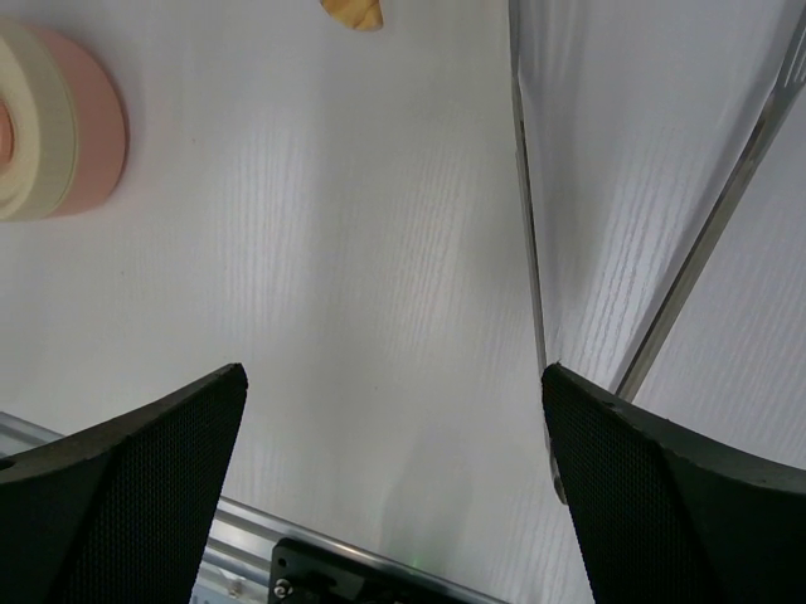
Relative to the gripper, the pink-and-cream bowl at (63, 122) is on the left.
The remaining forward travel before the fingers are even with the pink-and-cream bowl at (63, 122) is 6.7 inches.
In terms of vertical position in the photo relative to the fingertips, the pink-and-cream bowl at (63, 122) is further up.
